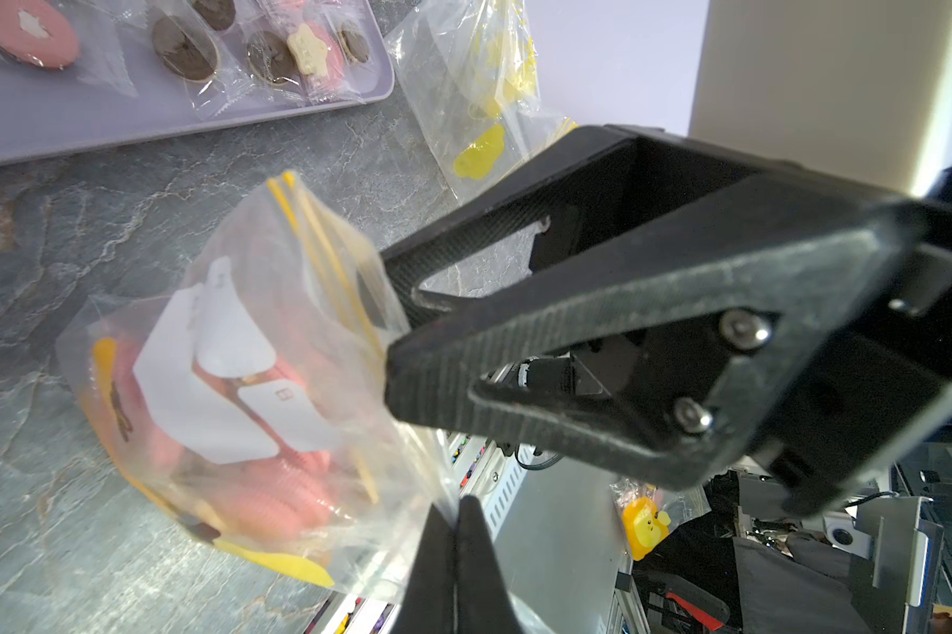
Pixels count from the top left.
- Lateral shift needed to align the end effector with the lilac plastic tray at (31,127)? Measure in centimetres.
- Left: 19.1 cm
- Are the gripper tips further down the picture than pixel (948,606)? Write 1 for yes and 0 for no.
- 0
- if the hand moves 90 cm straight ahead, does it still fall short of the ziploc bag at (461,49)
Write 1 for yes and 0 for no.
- 0
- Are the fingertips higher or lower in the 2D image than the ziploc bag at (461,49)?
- Lower
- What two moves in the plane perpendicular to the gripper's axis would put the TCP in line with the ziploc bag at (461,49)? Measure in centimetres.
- Right: 1.4 cm and up: 14.3 cm
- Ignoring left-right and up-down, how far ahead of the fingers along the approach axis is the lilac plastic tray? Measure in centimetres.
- ~12.3 cm
